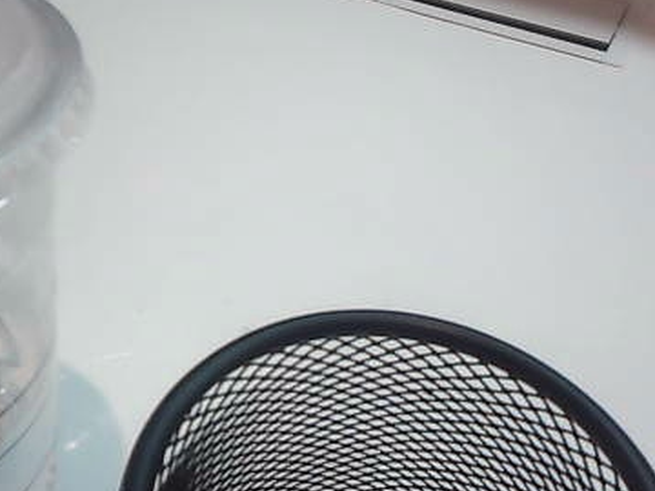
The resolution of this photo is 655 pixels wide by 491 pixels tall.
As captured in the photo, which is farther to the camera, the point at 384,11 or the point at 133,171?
the point at 384,11

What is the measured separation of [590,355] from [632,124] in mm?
191

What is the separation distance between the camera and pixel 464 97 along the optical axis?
0.457 meters

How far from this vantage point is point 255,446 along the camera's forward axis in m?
0.175

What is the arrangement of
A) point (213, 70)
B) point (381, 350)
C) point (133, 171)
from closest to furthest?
point (381, 350) < point (133, 171) < point (213, 70)

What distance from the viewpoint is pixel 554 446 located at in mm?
163

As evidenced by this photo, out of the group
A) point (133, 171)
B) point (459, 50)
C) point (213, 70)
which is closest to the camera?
point (133, 171)

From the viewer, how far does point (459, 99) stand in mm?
455

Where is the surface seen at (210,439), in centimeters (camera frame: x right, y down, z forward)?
(-2.3, 3.7, 15.8)

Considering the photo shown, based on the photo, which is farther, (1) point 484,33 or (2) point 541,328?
(1) point 484,33

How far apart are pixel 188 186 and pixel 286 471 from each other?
0.202 meters

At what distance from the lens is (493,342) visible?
0.556 ft

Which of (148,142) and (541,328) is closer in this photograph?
(541,328)

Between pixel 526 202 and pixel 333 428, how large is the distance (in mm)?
228

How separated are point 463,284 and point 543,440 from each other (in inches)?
6.65

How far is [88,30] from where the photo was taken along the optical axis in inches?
18.58

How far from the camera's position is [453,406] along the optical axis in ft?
0.574

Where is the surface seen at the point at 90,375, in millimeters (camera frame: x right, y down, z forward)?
(-79, 43, 272)

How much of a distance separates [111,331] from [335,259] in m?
0.095

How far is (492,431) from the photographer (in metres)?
0.171

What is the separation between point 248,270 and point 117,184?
0.259ft

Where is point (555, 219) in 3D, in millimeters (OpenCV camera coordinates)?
(102, -12, 375)

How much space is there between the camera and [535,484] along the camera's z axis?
0.552 ft
